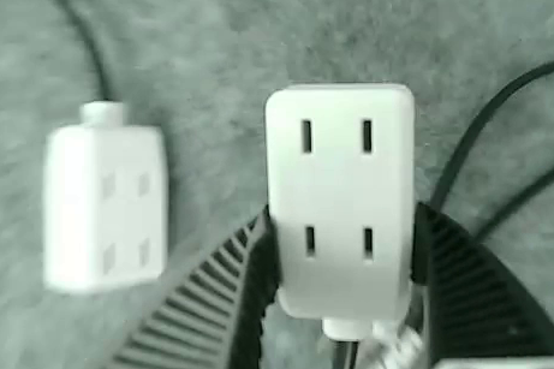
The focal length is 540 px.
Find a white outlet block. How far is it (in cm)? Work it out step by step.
Location: (339, 183)
Endpoints: (339, 84), (342, 320)
Apparent span = √((342 − 339)² + (320 − 84)²) = 236 px
True span ≈ 5.2 cm
Depth = focal length × true span ÷ apparent span = 540 × 5.2 ÷ 236 = 11.9 cm
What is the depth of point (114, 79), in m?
0.179
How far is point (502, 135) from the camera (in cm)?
17.5
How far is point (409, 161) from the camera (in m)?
0.112
